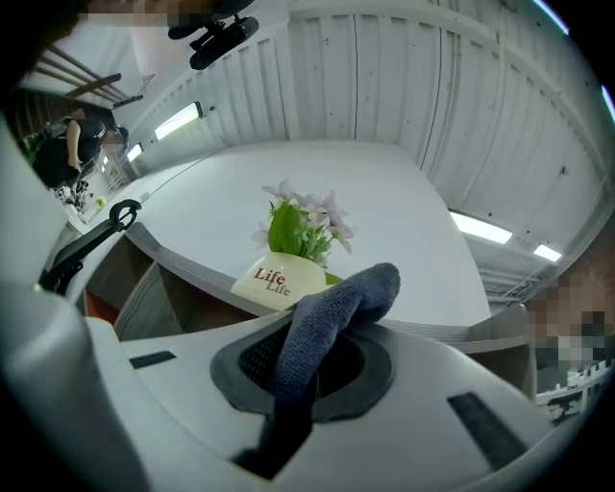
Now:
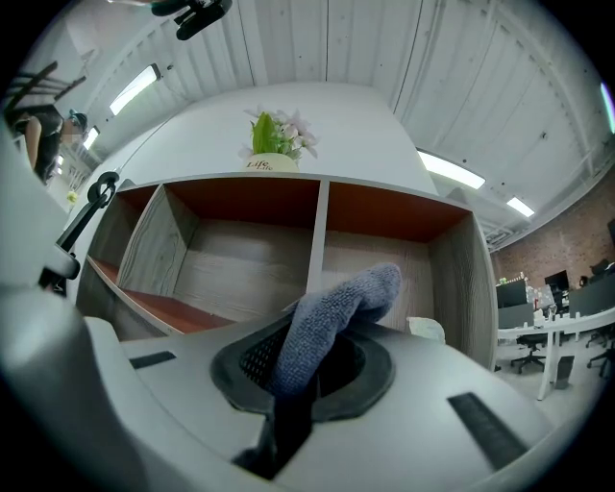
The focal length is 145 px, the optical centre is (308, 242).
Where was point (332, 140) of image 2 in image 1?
[365, 214]
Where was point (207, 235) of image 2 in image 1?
[206, 320]
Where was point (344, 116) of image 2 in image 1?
[377, 182]
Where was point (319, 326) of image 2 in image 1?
on the gripper
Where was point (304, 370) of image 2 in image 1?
on the gripper
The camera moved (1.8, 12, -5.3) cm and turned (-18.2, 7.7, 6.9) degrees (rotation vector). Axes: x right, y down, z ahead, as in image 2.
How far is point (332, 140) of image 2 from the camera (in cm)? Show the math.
In image 1: (365, 214)
Lens distortion: too large to triangulate
Estimated depth ≈ 43.6 cm
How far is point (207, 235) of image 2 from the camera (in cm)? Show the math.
In image 1: (206, 320)
Lens distortion: too large to triangulate
Estimated depth ≈ 30.1 cm
